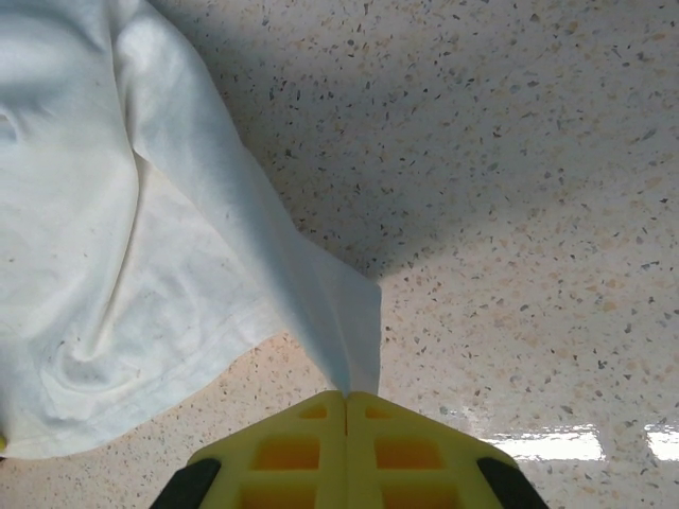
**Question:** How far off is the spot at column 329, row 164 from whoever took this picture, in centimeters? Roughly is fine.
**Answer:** about 20 cm

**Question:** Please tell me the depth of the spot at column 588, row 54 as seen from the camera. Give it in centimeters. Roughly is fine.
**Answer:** about 15 cm

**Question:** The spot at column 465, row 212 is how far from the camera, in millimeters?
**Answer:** about 175 mm

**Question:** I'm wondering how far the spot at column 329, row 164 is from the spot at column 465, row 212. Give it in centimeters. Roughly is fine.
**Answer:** about 7 cm

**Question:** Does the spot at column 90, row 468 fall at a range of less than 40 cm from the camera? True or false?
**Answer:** true

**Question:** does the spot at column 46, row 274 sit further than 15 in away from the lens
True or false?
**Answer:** false

